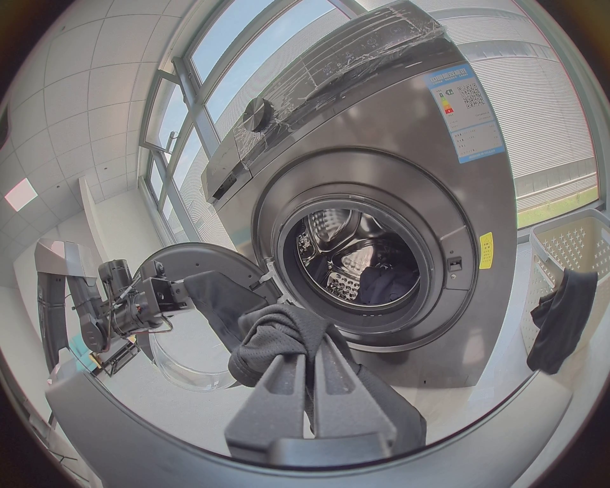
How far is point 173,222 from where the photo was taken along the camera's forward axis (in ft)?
8.692

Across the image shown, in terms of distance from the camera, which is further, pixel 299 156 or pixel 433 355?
pixel 433 355

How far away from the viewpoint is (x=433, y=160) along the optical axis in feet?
0.492

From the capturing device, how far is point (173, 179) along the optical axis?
209.5cm

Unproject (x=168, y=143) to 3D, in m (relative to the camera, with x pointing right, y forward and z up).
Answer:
(-1.808, 1.558, 1.325)

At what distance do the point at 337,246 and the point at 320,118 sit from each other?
49.1 centimetres

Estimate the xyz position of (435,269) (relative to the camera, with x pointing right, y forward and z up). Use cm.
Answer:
(19.7, 20.8, -3.9)

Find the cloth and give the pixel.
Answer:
(279, 334)

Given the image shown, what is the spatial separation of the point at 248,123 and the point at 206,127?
5.193ft

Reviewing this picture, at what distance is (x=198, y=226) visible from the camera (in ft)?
7.164

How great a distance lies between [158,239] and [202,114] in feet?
9.256

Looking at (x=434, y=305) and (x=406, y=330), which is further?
(x=406, y=330)

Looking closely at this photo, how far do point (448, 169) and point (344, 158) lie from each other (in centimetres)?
13.3

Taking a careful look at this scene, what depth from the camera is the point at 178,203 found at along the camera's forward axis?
7.050 feet

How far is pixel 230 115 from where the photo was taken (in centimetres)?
112.8

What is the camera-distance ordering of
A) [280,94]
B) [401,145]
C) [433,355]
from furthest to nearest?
[433,355], [280,94], [401,145]

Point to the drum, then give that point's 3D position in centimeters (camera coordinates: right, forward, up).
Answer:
(387,283), at (22.0, 40.9, -10.7)

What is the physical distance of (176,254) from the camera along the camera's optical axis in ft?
1.054

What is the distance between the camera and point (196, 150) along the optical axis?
1.483 m
